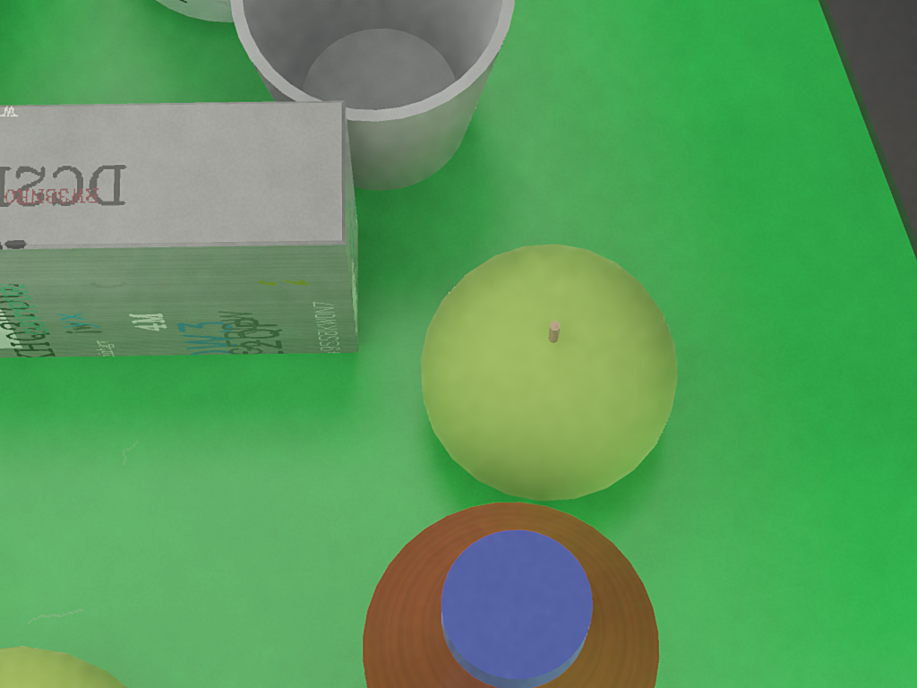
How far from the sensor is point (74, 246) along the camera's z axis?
0.59m

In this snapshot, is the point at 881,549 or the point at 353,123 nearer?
the point at 353,123

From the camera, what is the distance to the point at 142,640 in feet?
2.16

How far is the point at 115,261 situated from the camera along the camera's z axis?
60.4 centimetres

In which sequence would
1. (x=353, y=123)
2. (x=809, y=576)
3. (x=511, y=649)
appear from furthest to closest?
(x=809, y=576) > (x=353, y=123) > (x=511, y=649)

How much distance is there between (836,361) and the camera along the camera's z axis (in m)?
0.68

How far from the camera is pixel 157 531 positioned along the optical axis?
667mm

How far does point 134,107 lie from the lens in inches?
23.80

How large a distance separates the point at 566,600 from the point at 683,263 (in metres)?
0.21

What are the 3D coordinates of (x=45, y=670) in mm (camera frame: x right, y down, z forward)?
(-97, 77, 593)

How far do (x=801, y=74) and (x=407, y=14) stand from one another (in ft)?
0.37

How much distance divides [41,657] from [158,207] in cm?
11.1

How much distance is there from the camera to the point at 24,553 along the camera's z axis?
0.67m

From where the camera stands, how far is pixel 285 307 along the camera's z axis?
25.25 inches

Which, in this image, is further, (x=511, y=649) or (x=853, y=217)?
(x=853, y=217)

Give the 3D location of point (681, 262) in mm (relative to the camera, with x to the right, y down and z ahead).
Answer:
(61, -22, 689)

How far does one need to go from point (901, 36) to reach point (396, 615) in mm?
258
